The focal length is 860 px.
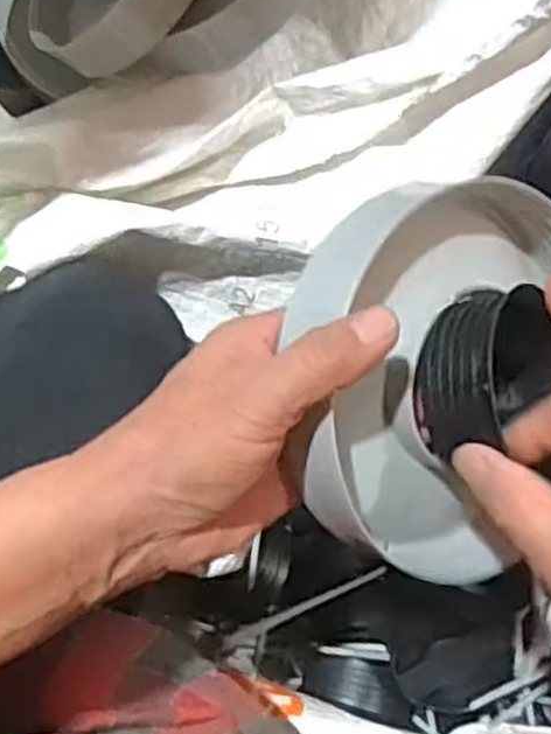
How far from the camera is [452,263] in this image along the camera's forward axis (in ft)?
1.19

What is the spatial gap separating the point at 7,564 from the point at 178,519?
58 millimetres

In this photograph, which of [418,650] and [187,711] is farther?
[418,650]

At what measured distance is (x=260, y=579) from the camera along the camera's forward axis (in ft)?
1.83

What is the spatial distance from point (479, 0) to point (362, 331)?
287 mm

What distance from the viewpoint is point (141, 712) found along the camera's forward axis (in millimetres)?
439

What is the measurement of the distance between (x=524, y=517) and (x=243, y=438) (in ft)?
0.31

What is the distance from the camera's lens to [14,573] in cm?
28.7

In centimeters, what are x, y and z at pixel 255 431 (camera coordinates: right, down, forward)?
(-0.7, 2.1, 28.1)

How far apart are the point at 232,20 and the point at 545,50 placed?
0.573 feet

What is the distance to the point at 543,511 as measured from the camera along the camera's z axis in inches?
11.27

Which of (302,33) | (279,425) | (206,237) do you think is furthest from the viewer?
(302,33)

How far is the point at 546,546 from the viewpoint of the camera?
0.925 ft

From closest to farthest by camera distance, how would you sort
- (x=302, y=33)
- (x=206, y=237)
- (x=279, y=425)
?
(x=279, y=425)
(x=206, y=237)
(x=302, y=33)

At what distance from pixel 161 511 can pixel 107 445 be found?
2.9 centimetres

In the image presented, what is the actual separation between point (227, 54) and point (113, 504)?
0.31 meters

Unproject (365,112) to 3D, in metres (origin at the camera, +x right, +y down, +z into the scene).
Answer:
(0.052, -0.148, 0.492)

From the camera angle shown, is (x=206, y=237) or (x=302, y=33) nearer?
(x=206, y=237)

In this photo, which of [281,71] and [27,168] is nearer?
[27,168]

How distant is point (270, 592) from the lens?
55.8 centimetres

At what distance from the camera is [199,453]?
11.05 inches

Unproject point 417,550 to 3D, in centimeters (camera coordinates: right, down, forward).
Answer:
(5.8, 7.5, 36.7)

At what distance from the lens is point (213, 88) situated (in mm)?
506
